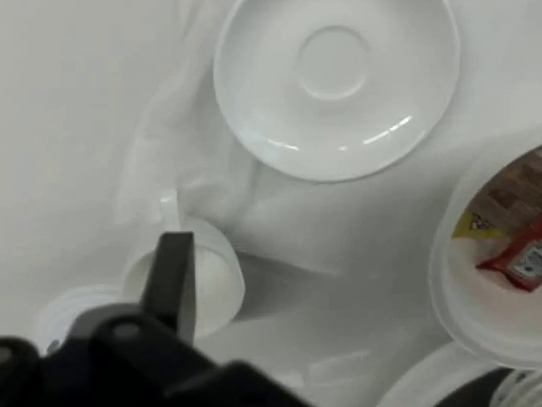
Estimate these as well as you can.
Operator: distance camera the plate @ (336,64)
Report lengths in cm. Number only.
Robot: 35.6
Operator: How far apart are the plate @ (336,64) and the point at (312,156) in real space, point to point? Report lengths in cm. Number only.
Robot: 4.9
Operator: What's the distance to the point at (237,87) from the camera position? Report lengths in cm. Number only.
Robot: 35.3
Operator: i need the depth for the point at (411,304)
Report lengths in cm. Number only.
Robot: 44.3
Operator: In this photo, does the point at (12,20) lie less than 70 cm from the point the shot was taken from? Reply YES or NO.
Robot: YES
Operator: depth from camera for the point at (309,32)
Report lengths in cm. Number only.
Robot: 34.6
